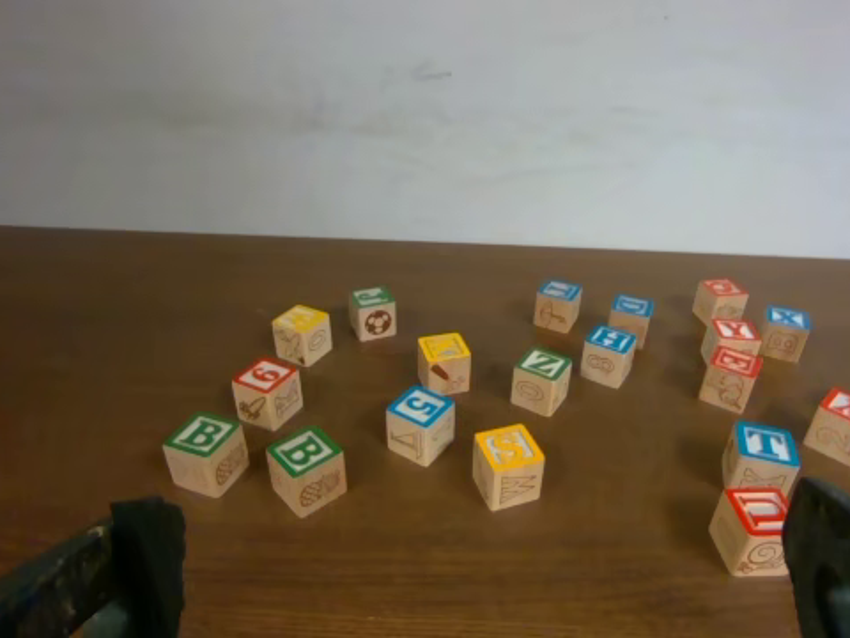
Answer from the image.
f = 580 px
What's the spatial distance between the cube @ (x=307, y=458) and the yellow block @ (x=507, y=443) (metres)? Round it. They're about 0.11 m apart.
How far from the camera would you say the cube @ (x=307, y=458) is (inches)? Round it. 12 in from the camera.
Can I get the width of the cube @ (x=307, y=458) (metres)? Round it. Around 0.04 m, I'd say.
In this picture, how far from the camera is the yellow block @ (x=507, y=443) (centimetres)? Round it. Roughly 31 cm from the viewpoint.
